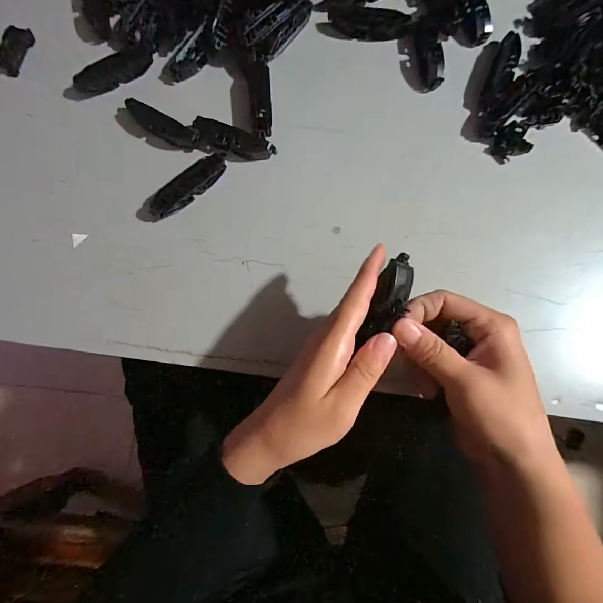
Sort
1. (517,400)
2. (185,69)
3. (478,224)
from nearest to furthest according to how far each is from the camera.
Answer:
(517,400), (478,224), (185,69)

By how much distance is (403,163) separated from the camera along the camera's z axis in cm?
31.5

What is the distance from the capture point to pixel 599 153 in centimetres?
32.1

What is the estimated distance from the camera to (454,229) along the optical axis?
0.303 meters

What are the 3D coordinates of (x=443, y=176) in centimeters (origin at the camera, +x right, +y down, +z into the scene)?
(12.9, -11.4, 31.4)

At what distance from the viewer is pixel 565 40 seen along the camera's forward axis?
32.3cm

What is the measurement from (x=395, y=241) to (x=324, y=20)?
238 mm

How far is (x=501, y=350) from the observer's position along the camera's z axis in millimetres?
198

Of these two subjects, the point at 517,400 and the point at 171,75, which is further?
the point at 171,75

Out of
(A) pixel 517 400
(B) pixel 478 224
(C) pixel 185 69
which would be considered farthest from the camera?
(C) pixel 185 69

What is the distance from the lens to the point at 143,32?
1.104ft

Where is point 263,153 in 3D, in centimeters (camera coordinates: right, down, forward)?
(-3.4, -13.5, 31.5)

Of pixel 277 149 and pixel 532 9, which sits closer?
pixel 277 149

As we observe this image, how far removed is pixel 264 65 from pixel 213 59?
53 millimetres

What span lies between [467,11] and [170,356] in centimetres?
42.7

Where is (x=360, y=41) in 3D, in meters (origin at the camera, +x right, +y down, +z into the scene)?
(0.058, -0.258, 0.343)

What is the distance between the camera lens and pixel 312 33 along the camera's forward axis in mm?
340

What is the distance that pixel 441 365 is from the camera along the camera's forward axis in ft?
0.654

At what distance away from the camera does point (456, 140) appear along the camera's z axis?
322 mm

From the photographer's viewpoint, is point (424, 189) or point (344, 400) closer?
point (344, 400)

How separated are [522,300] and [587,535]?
16.9 centimetres

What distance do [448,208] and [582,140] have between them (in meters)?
0.148

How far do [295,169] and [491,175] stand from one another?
180mm
